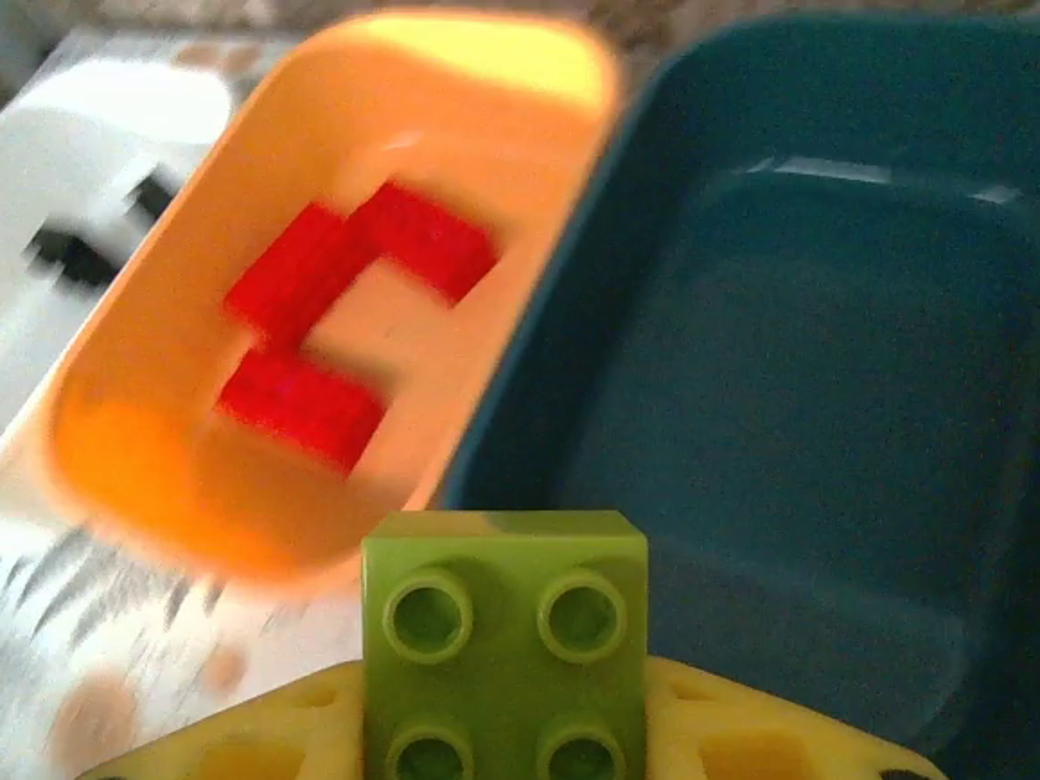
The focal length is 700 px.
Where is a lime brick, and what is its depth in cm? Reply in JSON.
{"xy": [505, 619], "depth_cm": 7.8}
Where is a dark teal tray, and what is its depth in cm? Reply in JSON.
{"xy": [784, 354], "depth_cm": 25.7}
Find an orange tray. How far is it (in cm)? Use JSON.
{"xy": [489, 112], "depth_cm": 32.0}
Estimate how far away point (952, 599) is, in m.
0.206
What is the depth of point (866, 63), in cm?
24.1
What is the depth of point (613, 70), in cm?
25.5
